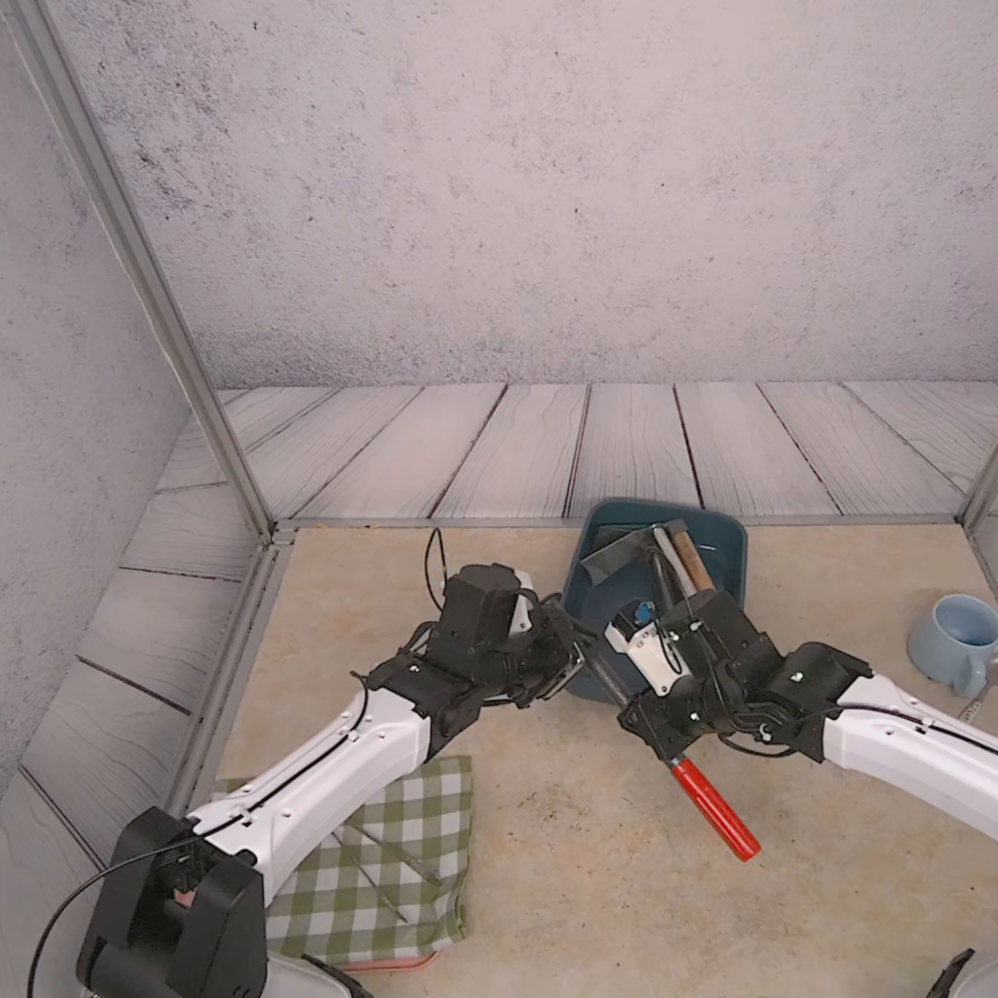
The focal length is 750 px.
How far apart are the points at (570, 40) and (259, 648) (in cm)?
85.5
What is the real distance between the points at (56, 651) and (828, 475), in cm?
107.4
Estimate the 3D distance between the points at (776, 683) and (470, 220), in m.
0.673
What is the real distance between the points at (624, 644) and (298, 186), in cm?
65.6
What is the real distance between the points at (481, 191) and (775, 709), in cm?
68.6
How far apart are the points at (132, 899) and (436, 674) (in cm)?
26.2
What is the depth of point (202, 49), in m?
0.769
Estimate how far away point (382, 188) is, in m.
0.875
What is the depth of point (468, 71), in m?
0.789
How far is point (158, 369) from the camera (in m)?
0.990
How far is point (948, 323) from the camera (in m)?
1.004
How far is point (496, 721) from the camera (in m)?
1.001
